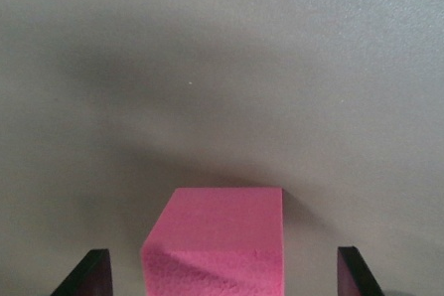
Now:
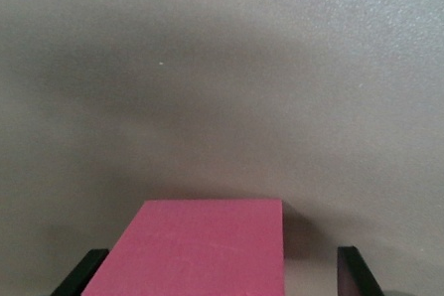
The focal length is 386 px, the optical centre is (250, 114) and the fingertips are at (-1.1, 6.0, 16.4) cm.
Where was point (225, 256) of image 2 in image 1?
[240, 227]
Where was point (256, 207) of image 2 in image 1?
[262, 194]
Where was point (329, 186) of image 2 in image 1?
[322, 174]
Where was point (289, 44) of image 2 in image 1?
[289, 49]
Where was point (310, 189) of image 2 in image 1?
[307, 176]
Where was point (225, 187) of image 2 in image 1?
[232, 169]
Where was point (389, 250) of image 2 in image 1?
[380, 234]
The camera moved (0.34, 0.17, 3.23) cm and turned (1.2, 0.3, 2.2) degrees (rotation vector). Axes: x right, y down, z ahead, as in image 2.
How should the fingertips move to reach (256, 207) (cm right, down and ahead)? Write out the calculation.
Match in image 1: (262, 194)
Lens distortion: small
Without the rotation = (262, 194) rotated by (-1.2, -0.3, -2.2) degrees = (263, 202)
Shift in x = 263 - 256 = 7 px, too small to triangulate
Depth ≈ 15.3 cm
Right of the camera = (x - centre x) · depth / focal length = (256 - 250) · 15.3 / 386 = 0.2 cm
Down from the camera = (y - centre y) · depth / focal length = (207 - 114) · 15.3 / 386 = 3.7 cm
Offset = (right, down, depth) - fingertips = (0.2, 3.7, 15.3) - (-1.1, 6.0, 16.4) = (1.3, -2.3, -1.1) cm
Between the fingers? no
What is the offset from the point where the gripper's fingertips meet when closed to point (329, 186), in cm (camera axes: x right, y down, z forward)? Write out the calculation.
Match in image 1: (322, 174)
Lens distortion: small
Without the rotation = (322, 174) rotated by (-1.2, -0.3, -2.2) degrees = (323, 179)
Shift in y = 179 - 186 = -7 px, too small to triangulate
Depth ≈ 15.6 cm
Right of the camera = (x - centre x) · depth / focal length = (329 - 250) · 15.6 / 386 = 3.2 cm
Down from the camera = (y - centre y) · depth / focal length = (186 - 114) · 15.6 / 386 = 2.9 cm
Offset = (right, down, depth) - fingertips = (3.2, 2.9, 15.6) - (-1.1, 6.0, 16.4) = (4.3, -3.1, -0.8) cm
Between the fingers? no
